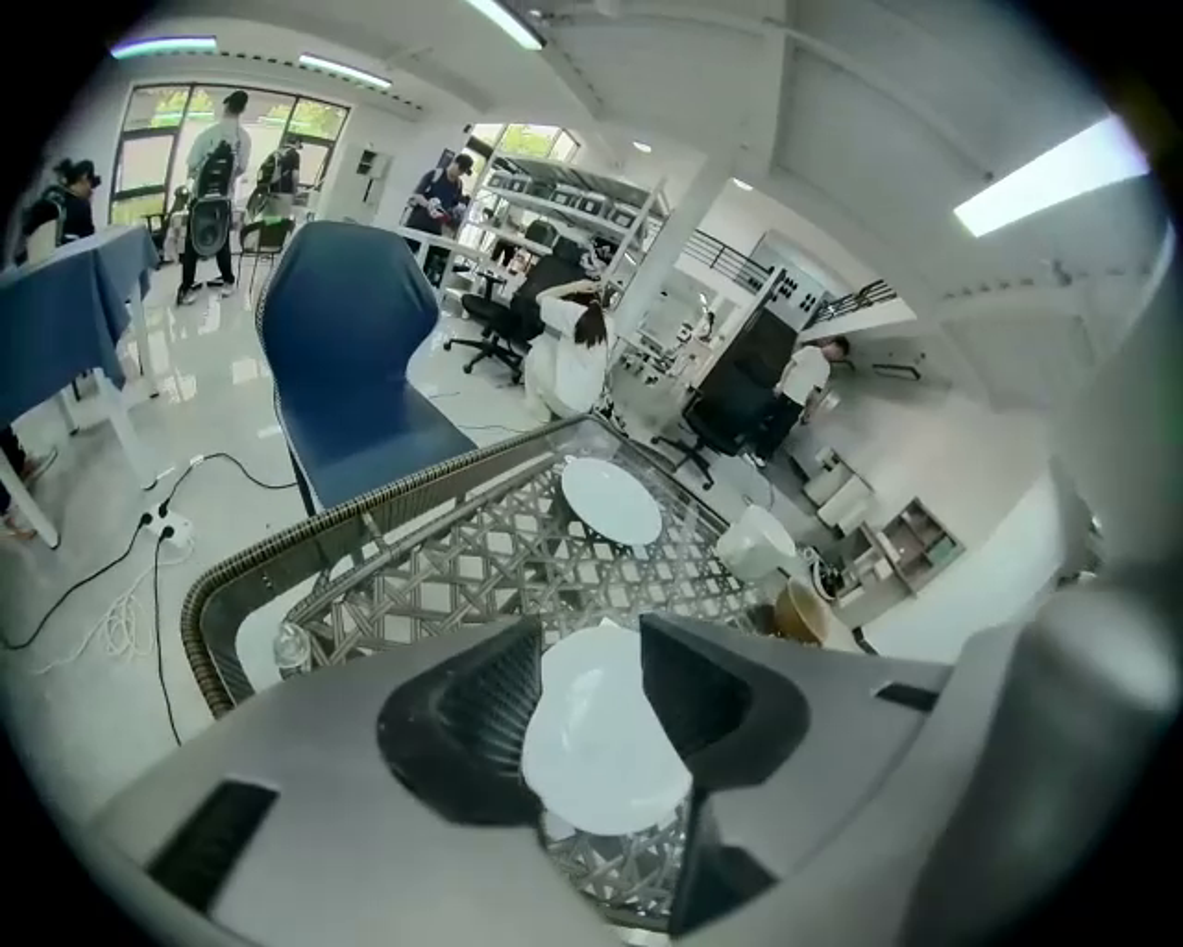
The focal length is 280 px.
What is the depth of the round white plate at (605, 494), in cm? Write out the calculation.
True span: about 15.6 cm
Edge pixels: (563, 469), (659, 533)
Apparent span = sqrt((659 - 563)^2 + (533 - 469)^2) = 115 px
Distance = focal length * true span / apparent span = 280 * 15.6 / 115 = 38.0 cm
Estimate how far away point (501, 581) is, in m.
0.240
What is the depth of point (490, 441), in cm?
142.8
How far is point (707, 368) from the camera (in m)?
4.089
